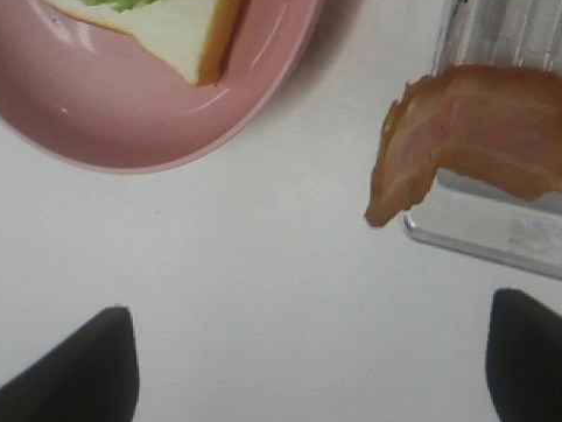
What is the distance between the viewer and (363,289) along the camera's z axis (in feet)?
0.91

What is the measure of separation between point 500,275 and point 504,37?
0.329ft

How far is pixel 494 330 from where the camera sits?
0.12m

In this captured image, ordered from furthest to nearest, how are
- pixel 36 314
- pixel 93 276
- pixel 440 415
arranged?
pixel 36 314 → pixel 93 276 → pixel 440 415

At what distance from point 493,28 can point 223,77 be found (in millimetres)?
118

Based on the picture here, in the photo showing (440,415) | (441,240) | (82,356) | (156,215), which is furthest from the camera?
(156,215)

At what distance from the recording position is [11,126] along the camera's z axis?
283mm

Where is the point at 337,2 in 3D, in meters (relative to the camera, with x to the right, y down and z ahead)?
(0.024, -0.089, 0.245)

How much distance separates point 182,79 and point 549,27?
0.16 meters

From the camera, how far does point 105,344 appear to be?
105mm

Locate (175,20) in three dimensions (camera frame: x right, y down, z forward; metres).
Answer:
(-0.044, -0.080, 0.245)

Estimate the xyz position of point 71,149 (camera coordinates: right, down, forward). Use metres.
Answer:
(-0.100, -0.029, 0.282)

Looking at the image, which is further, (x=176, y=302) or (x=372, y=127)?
(x=176, y=302)

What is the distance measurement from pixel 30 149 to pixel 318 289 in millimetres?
173

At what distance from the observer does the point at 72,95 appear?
0.29m

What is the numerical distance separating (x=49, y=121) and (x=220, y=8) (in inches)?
4.30

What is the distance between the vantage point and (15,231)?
34.1 cm

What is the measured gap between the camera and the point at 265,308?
0.30m

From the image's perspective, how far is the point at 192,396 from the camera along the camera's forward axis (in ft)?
1.08

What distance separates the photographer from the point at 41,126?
288 mm

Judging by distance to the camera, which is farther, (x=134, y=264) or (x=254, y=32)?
(x=134, y=264)

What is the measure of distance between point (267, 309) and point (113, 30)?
0.496 feet
